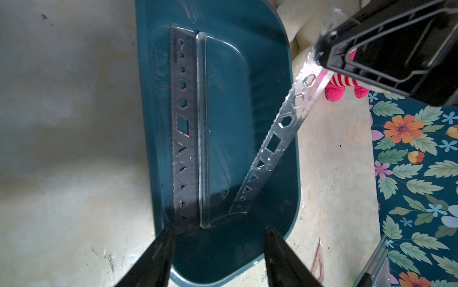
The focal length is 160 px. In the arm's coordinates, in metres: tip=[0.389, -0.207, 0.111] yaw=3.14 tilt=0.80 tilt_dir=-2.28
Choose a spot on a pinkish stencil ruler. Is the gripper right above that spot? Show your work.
Pinkish stencil ruler: at (183, 124)
Going straight down, the gripper lands at: (174, 203)
Error right in the image ~ 0.007 m
Error up in the image ~ 0.080 m
Image right, in the arm's axes = (cos(yaw), sin(yaw)) = (cos(3.14), sin(3.14)) = (-1.000, 0.002)
Image up, in the arm's axes = (-sin(yaw), cos(yaw)) = (-0.002, -1.000)
Move = error right * image right + error up * image up = 0.007 * (-1.000, 0.002) + 0.080 * (-0.002, -1.000) = (-0.007, -0.080) m
Target = tip + move = (0.389, -0.207) + (-0.007, -0.080) = (0.382, -0.287) m
Length of the move = sqrt((-0.007)**2 + (-0.080)**2) = 0.080 m
Lined up (within 0.02 m)? 0.080 >= 0.02, so no
